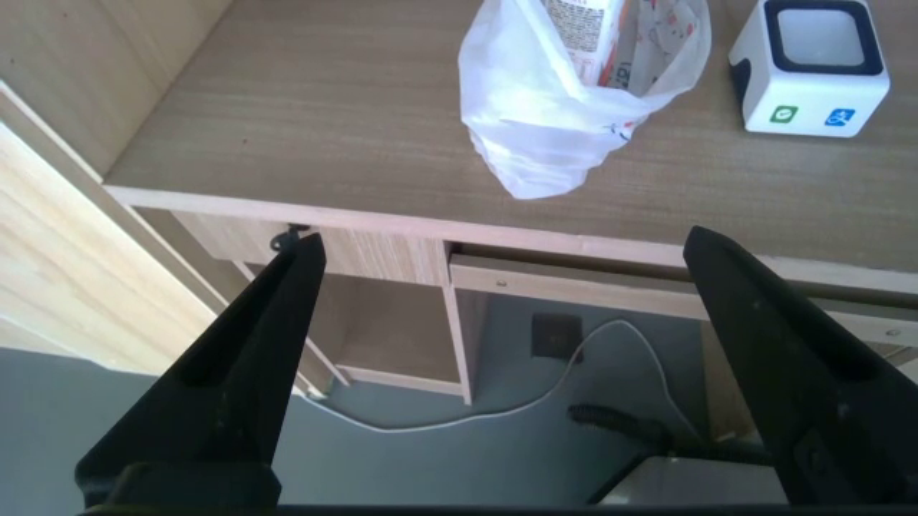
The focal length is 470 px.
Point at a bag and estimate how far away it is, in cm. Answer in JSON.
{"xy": [547, 122], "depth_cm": 33.7}
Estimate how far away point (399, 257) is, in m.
0.50
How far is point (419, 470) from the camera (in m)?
0.97
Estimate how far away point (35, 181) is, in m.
0.43
